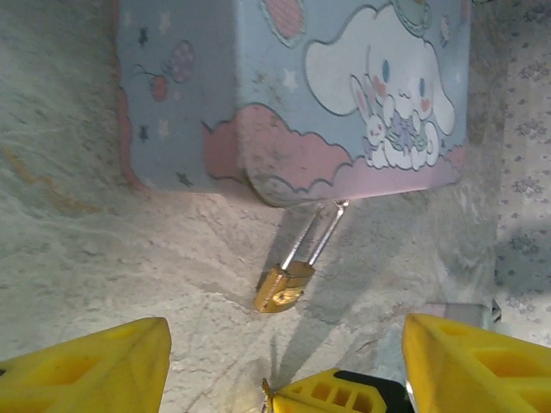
Measured along the approach axis, the fingertips are short of the padlock near [282, 288] by 68 millimetres.
To face the pastel tin near [293, 86] head-on, the hand should translate 2 millimetres right and 62 millimetres up.
Along the tool axis, the pastel tin near [293, 86] sits beyond the tool tip by 24 millimetres.
